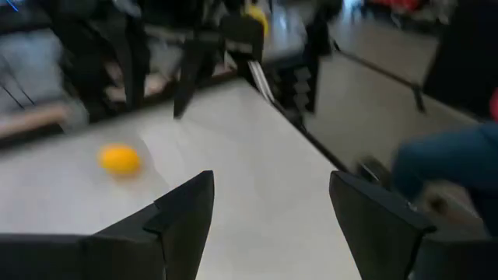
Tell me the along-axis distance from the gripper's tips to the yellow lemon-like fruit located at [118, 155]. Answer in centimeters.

29.7

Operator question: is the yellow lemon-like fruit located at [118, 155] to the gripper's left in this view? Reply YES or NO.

YES

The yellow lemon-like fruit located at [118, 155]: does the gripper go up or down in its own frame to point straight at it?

down

